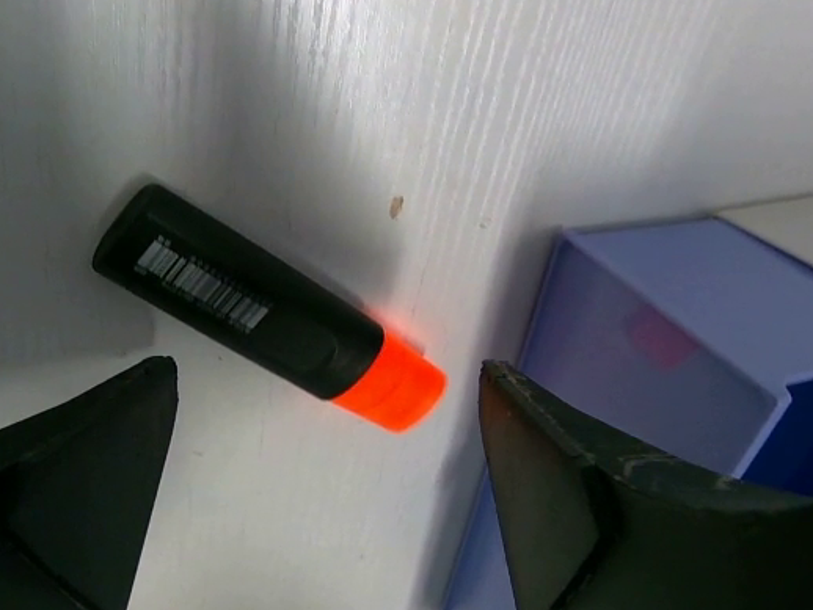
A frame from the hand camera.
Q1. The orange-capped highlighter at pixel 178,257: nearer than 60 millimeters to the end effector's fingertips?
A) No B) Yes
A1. B

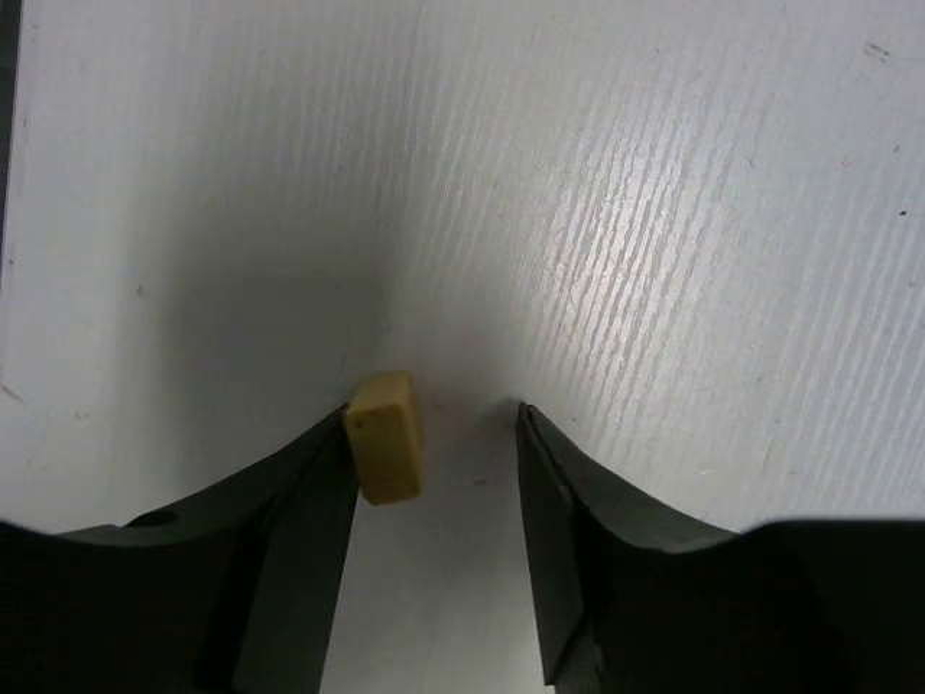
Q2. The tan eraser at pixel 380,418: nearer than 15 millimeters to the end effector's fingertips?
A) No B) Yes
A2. A

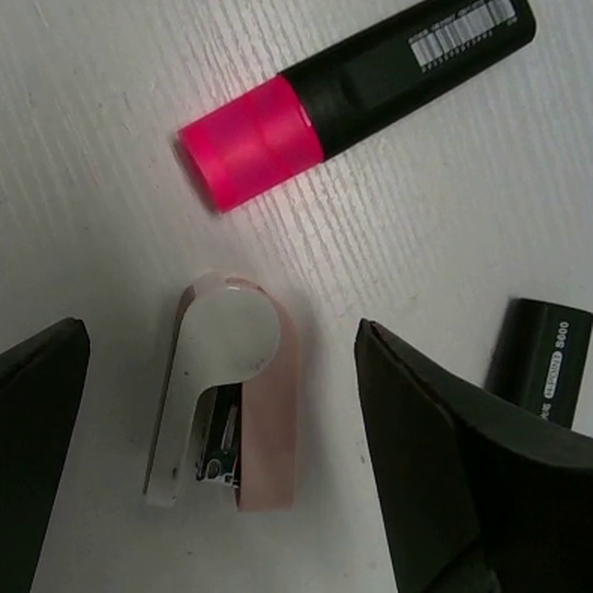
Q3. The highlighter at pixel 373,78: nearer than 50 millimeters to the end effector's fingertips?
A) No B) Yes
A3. A

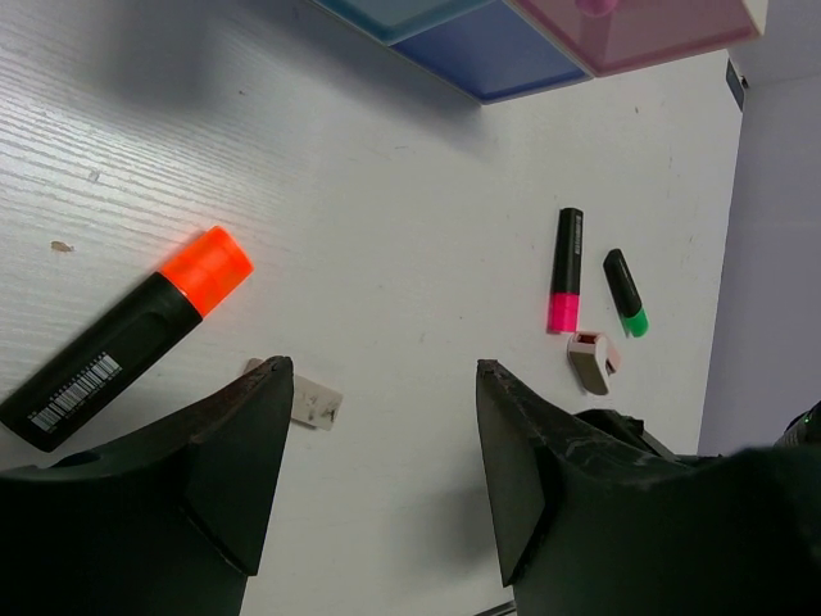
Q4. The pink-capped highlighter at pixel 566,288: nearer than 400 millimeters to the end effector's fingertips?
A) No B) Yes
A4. B

